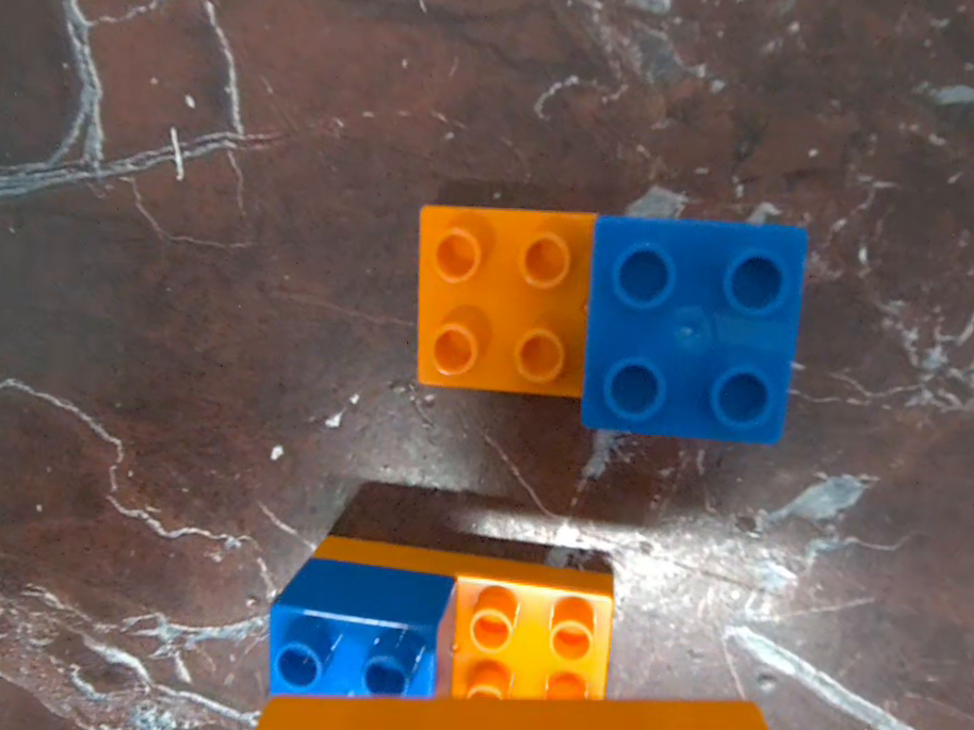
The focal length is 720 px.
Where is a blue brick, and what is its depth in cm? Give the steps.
Position in the image: (696, 285)
Edge pixels: (589, 321), (797, 336)
Span in pixels = √((797 − 589)² + (336 − 321)²) = 209 px
True span ≈ 3.2 cm
Distance from the camera = focal length × true span / span in pixels = 720 × 3.2 / 209 = 11.0 cm
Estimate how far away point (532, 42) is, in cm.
13.3
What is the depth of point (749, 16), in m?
0.127
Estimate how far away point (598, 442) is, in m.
0.148
